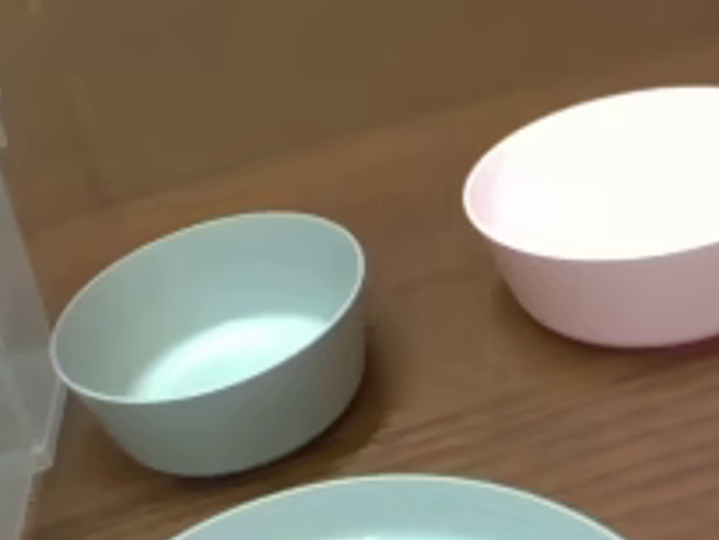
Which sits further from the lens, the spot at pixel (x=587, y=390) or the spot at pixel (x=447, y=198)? The spot at pixel (x=447, y=198)
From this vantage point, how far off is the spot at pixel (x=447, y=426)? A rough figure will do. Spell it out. Forty centimetres
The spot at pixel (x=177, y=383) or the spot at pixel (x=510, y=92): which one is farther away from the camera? The spot at pixel (x=510, y=92)
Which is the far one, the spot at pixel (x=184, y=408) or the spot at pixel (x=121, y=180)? The spot at pixel (x=121, y=180)
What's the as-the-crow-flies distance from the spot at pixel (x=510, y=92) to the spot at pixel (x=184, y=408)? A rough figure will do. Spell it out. Thirty-one centimetres
